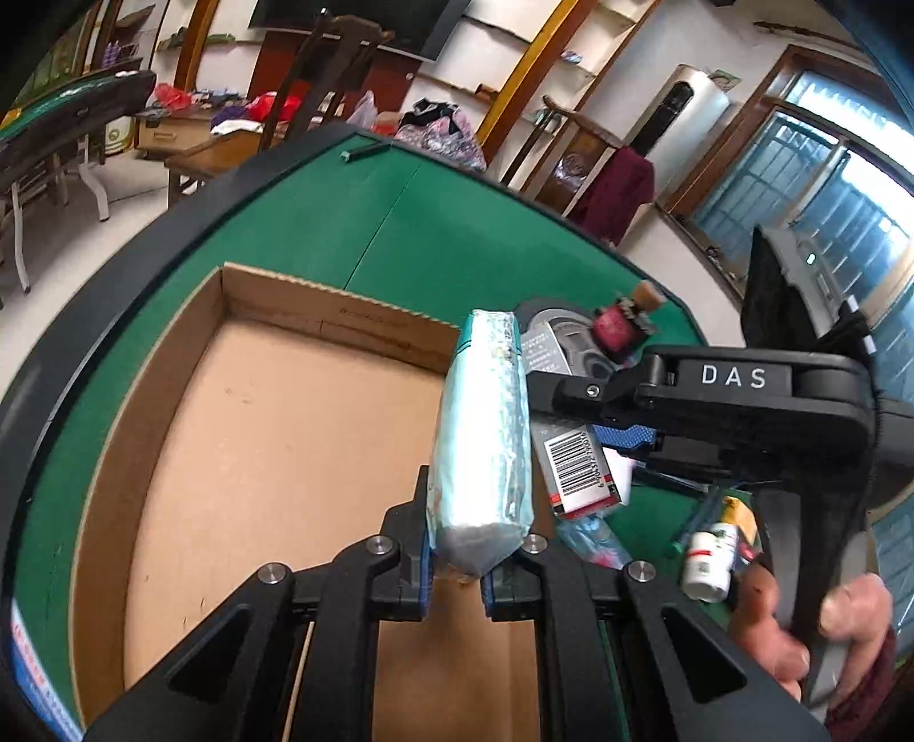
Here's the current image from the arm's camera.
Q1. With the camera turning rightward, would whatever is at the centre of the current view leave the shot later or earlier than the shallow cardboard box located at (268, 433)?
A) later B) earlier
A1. A

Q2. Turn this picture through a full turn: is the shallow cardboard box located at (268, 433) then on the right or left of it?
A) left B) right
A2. A

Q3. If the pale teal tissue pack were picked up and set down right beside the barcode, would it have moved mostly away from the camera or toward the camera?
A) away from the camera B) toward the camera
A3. A

